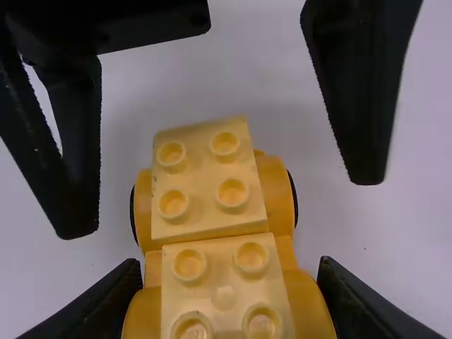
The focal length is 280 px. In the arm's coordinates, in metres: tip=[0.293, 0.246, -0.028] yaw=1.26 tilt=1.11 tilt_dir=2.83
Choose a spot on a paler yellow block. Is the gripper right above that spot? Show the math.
Paler yellow block: pixel (223, 287)
Spot straight below the gripper: (228, 274)
Gap right in the picture: about -0.002 m
Gap up in the picture: about -0.010 m
Picture right, in the arm's axes = (cos(yaw), sin(yaw)) = (cos(1.26), sin(1.26)) = (0.306, 0.952)
Picture up, in the arm's axes = (-sin(yaw), cos(yaw)) = (-0.952, 0.306)
Move = gap right * picture right + gap up * picture up = -0.002 * (0.306, 0.952) + (-0.010) * (-0.952, 0.306) = (0.009, -0.005) m
Goal = tip + move = (0.293, 0.246) + (0.009, -0.005) = (0.302, 0.241) m
Length of the move = sqrt(0.009^2 + (-0.005)^2) = 0.010 m
Lined up (within 0.02 m)? 0.010 < 0.02, so yes
